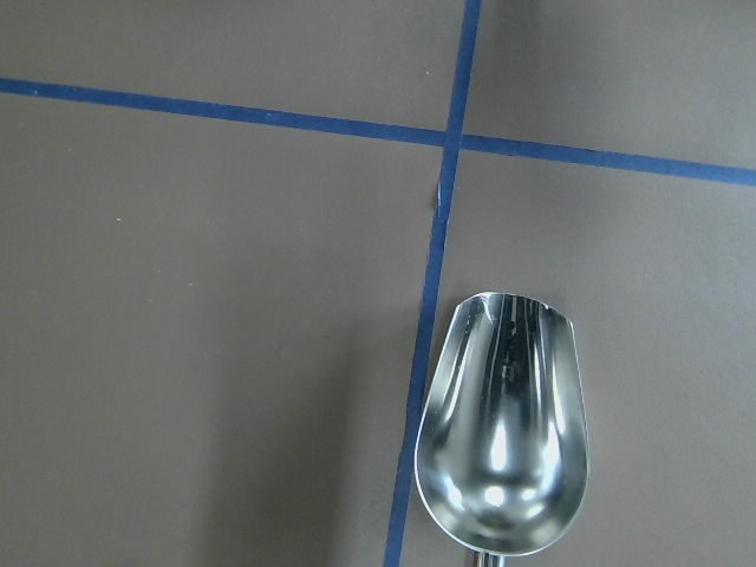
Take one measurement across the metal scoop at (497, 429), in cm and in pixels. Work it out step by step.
True size ≈ 9.8 cm
Edge pixels: (422, 415), (586, 446)
Size in the image = √((586 - 422)² + (446 - 415)²) = 167 px
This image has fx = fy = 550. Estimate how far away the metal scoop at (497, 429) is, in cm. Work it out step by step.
Depth = focal length × true size / size in the image = 550 × 9.8 / 167 = 32.3 cm
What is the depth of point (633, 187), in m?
0.348
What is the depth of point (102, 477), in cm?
36.4
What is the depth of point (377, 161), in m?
0.359
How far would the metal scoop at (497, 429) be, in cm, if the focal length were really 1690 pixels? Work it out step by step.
Depth = focal length × true size / size in the image = 1690 × 9.8 / 167 = 99.2 cm
